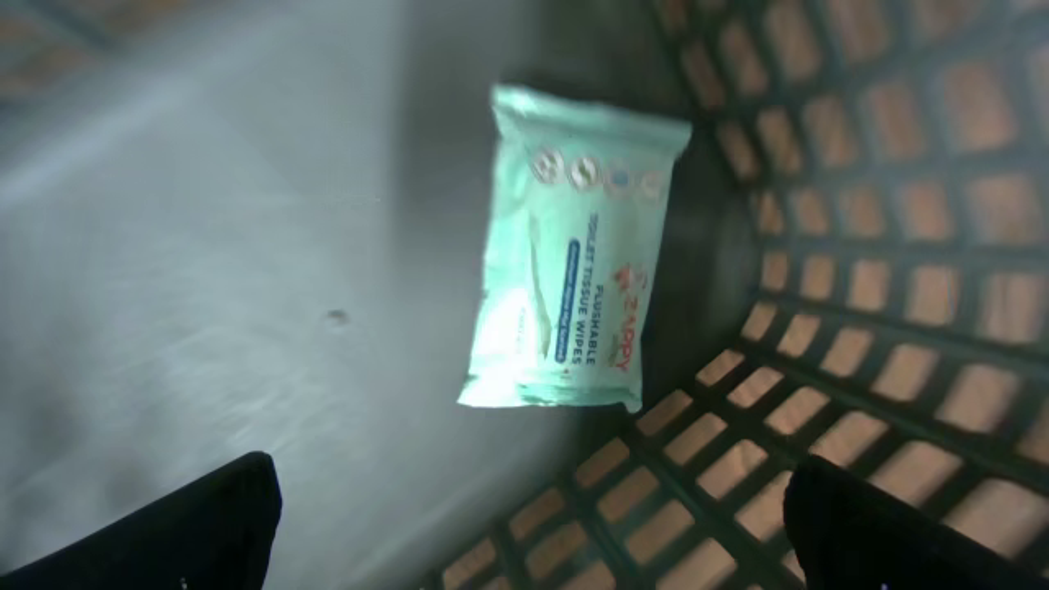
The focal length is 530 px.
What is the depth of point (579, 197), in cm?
20.8
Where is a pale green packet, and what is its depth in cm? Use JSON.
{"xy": [587, 154], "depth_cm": 20.9}
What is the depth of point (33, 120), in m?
0.169
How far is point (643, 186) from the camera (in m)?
0.216
